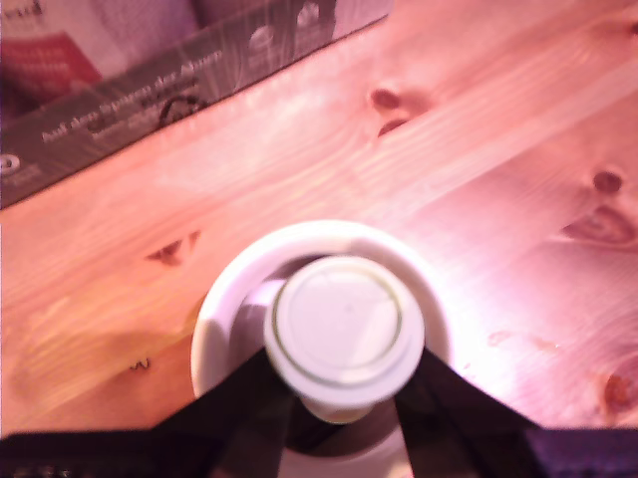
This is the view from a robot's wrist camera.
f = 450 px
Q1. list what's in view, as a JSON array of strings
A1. ["round white-topped object", "round white container", "dark gripper fingers", "dark box or book with German text", "wooden surface with knots"]

Q2. Which is the more faraway one, the point at (344, 323) or the surface at (130, 168)?
A2. surface at (130, 168)

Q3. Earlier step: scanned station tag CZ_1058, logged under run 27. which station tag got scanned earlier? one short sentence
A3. The station tag scanned was CZ_1058.

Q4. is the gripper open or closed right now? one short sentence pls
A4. It isn't fully closed; the two fingers are apart.

Q5. how far is it the surface at (130, 168) to the point at (344, 323)
Measure in centimetres. Round it.
A5. 19

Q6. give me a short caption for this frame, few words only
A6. Gripper over a round white container on wood

